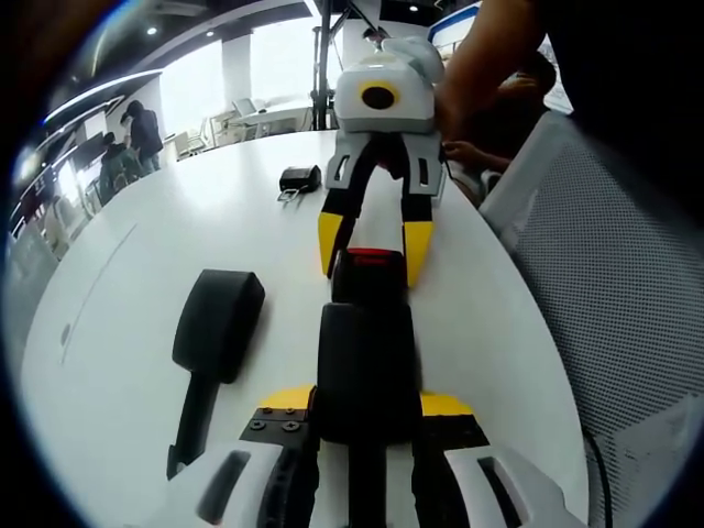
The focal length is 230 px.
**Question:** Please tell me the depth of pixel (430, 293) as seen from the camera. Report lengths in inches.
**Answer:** 6.9 in.

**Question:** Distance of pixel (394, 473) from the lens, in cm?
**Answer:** 9.1 cm.

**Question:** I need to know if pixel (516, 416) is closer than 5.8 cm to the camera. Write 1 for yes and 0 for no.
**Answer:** 0

